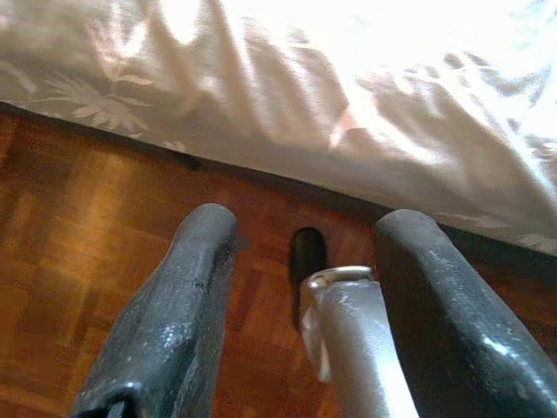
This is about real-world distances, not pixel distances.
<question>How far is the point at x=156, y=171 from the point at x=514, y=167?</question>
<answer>61.8 centimeters.</answer>
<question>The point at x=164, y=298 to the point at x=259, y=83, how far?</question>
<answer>22.7 centimeters.</answer>
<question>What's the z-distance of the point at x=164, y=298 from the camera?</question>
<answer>6.0 centimeters.</answer>
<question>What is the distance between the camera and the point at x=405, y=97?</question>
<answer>25.6 centimeters.</answer>
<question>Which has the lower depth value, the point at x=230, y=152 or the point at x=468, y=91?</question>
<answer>The point at x=468, y=91.</answer>
